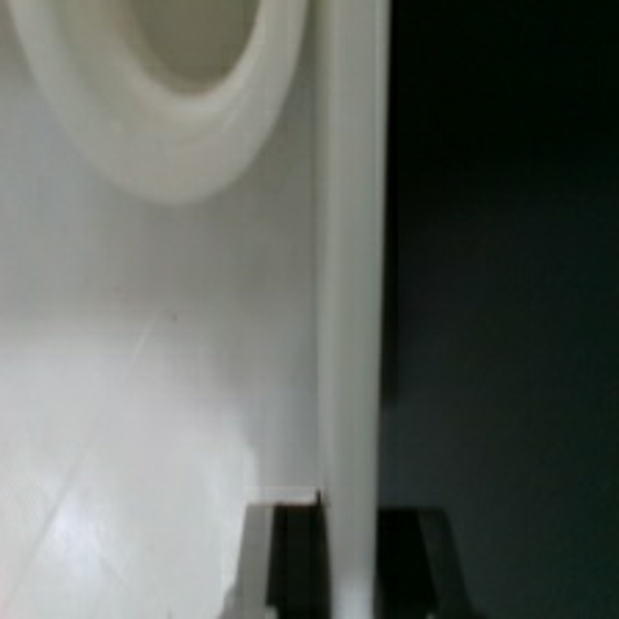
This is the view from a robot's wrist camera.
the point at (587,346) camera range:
11 centimetres
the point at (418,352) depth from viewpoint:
11 centimetres
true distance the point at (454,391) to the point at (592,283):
4 centimetres
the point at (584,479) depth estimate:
12 centimetres
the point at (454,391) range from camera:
11 centimetres
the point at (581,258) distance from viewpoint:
11 centimetres
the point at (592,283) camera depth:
11 centimetres
